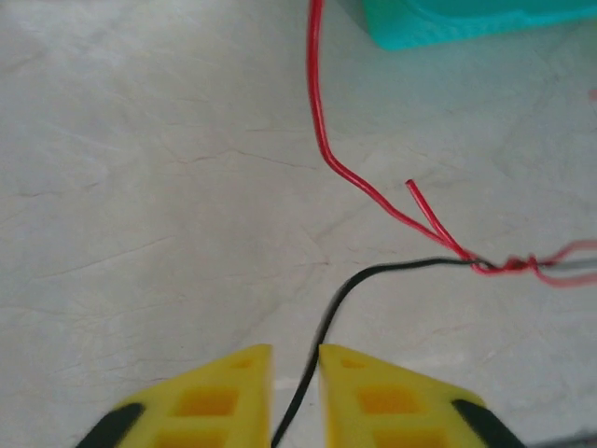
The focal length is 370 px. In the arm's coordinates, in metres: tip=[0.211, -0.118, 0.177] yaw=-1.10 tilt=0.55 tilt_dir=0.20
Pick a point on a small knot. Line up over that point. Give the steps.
Small knot: at (499, 266)
Where the gripper would land: (256, 294)
Offset right in the picture ≈ 0.183 m
Offset up in the picture ≈ 0.017 m
Picture right, in the arm's axes = (cos(yaw), sin(yaw)) = (cos(-1.10), sin(-1.10)) = (0.454, -0.891)
Picture up, in the arm's axes = (-sin(yaw), cos(yaw)) = (0.891, 0.454)
Move = offset right × picture right + offset up × picture up = 0.183 × (0.454, -0.891) + 0.017 × (0.891, 0.454) = (0.098, -0.155) m
Goal = tip + move = (0.211, -0.118) + (0.098, -0.155) = (0.309, -0.273) m
Length of the move = √(0.098² + (-0.155)²) = 0.183 m
Lined up already (within 0.02 m)? 0.183 ≥ 0.02, so no
